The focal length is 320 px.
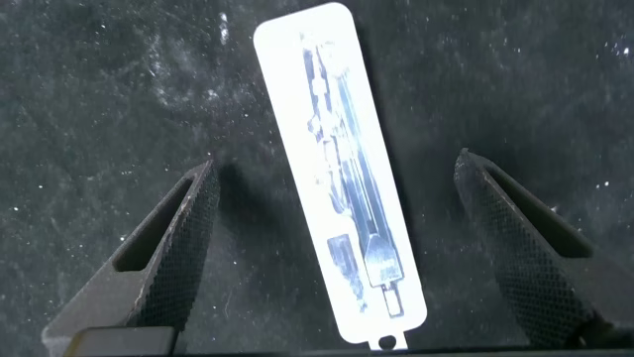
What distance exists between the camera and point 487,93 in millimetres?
128

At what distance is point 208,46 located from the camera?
0.407ft

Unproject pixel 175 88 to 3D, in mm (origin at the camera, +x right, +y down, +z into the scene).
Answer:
(-53, -35, 126)

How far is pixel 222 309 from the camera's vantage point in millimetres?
137

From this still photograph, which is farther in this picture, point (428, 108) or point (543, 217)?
point (428, 108)

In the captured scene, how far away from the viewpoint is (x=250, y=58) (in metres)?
0.12

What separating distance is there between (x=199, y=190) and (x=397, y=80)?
8.6cm

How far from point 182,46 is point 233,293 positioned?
10.3 cm

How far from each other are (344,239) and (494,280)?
0.07 meters

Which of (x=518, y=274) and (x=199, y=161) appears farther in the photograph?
(x=199, y=161)

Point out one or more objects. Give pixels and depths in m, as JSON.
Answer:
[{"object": "flat white packet", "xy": [342, 174], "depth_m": 0.122}]

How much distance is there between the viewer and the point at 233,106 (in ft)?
0.42

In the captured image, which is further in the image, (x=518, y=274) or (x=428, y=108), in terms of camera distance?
(x=428, y=108)

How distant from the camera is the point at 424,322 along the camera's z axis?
5.48 inches

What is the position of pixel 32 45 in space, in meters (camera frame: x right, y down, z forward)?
(-0.108, -0.051, 0.123)

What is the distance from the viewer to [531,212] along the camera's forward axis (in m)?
0.09

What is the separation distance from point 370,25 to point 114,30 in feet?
0.33

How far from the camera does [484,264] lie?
0.449 feet
